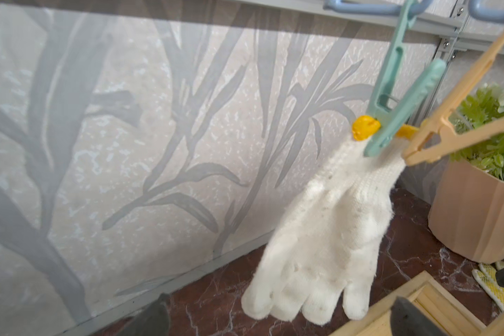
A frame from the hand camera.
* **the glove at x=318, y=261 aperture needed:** 7.8 cm.
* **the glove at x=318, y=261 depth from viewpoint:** 20.3 cm.
